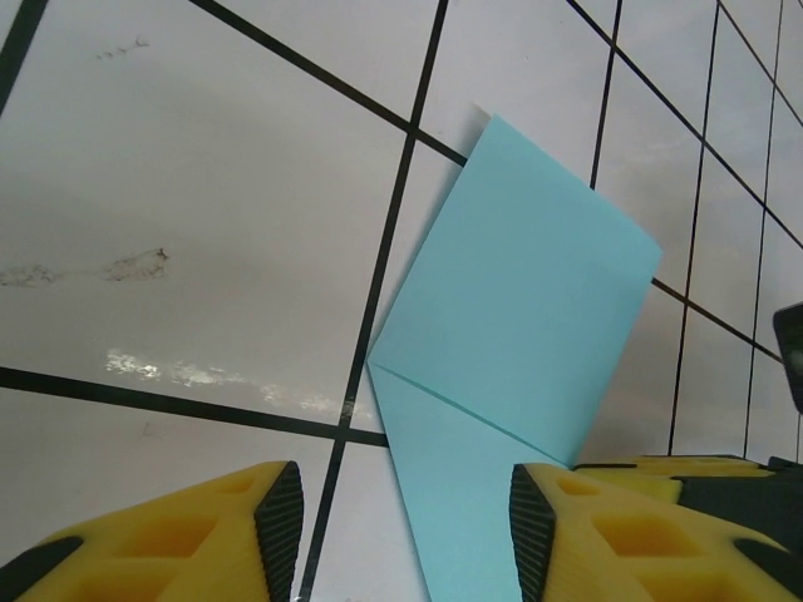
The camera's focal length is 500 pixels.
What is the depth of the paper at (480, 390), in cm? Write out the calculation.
Real size ≈ 16.1 cm
Opposite edges: (416, 545), (570, 173)
Apparent size = √((570 - 416)² + (545 - 173)²) = 403 px
Distance = focal length × real size / apparent size = 500 × 16.1 / 403 = 20.0 cm
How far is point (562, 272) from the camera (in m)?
0.210
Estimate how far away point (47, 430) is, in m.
0.104
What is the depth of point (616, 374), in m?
0.232
